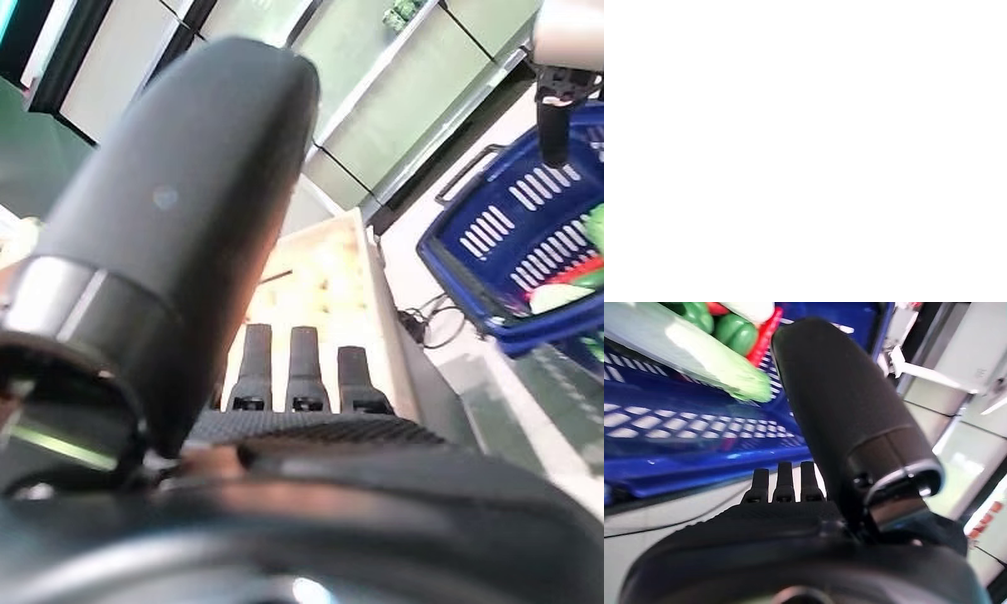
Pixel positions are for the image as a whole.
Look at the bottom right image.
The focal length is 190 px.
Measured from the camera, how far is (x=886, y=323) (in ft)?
0.680

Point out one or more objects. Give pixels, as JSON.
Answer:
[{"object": "cabbage", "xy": [698, 352]}]
